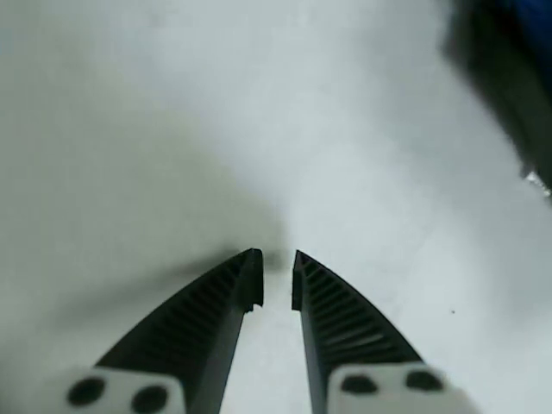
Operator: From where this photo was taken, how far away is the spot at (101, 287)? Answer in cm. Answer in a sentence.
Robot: The spot at (101, 287) appears at a camera distance of 11.5 centimeters.
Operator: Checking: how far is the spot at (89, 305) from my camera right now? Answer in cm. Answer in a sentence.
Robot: The z-distance from the camera to the spot at (89, 305) is 11.5 centimeters.
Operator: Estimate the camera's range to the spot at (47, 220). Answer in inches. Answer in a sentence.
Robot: The spot at (47, 220) lies at roughly 4.3 inches from the camera.
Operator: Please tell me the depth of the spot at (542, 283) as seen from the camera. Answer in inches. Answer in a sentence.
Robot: The camera is separated from the spot at (542, 283) by 6.5 inches.
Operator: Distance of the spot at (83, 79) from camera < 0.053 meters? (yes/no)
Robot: No.
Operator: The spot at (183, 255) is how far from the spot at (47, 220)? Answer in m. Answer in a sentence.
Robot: Between the spot at (47, 220) and the spot at (183, 255), the distance is 0.039 meters.
